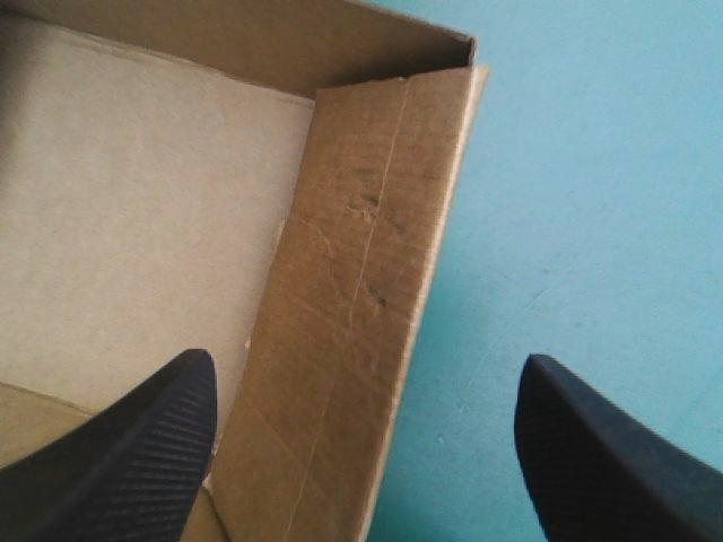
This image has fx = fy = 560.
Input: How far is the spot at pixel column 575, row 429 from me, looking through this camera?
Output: around 9.3 centimeters
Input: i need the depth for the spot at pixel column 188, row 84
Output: around 25.5 centimeters
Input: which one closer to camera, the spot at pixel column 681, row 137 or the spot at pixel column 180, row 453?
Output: the spot at pixel column 180, row 453
